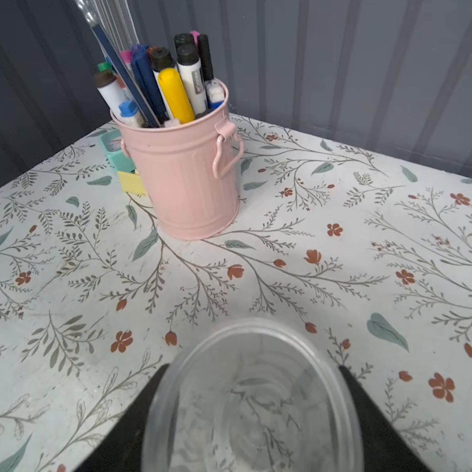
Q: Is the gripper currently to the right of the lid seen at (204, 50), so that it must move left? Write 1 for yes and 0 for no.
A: 1
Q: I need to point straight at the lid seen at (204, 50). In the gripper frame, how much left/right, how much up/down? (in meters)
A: left: 0.044 meters and up: 0.114 meters
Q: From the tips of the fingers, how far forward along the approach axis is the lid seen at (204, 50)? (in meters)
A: 0.184 meters
